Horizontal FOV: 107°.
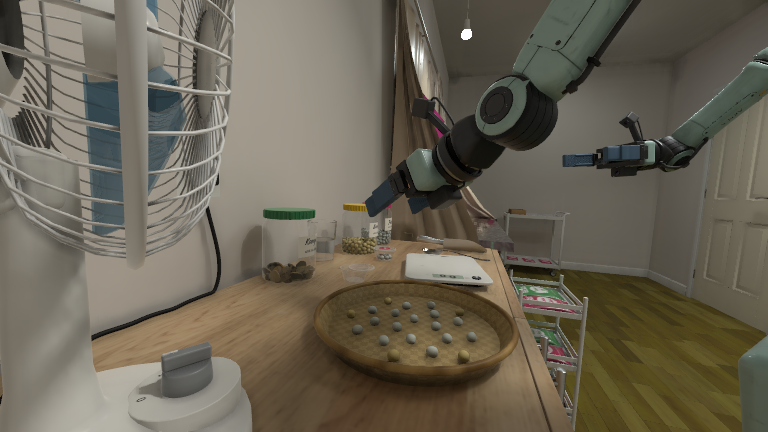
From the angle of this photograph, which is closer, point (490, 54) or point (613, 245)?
point (490, 54)

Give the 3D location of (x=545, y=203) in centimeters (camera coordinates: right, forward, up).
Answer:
(218.6, 390.7, 16.9)

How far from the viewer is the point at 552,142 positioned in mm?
3826

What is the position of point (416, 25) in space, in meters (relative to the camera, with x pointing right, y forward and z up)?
(0.208, 1.848, 1.220)

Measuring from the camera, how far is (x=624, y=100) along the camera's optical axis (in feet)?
11.690

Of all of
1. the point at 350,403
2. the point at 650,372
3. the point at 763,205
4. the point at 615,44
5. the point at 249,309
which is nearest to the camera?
the point at 350,403

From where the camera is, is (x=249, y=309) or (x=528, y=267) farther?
(x=528, y=267)

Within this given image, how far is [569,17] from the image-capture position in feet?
0.827

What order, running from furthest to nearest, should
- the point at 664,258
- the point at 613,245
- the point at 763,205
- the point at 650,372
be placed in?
1. the point at 613,245
2. the point at 664,258
3. the point at 763,205
4. the point at 650,372

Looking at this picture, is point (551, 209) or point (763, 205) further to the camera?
point (551, 209)

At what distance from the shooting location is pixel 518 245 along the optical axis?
4.047 meters

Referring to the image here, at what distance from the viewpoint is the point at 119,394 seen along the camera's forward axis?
0.200 meters

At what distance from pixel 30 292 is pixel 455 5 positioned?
3.127m

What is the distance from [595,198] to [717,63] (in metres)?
1.636

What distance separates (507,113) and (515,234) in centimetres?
415.6

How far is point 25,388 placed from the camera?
0.494 feet

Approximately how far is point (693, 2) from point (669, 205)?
6.654 ft

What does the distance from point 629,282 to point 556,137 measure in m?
1.957

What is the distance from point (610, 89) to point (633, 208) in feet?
4.967

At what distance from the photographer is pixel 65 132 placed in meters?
0.313

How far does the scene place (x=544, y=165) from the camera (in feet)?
12.712

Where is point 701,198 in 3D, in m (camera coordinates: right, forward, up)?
(3.130, 2.846, 0.173)

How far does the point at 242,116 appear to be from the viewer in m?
0.548
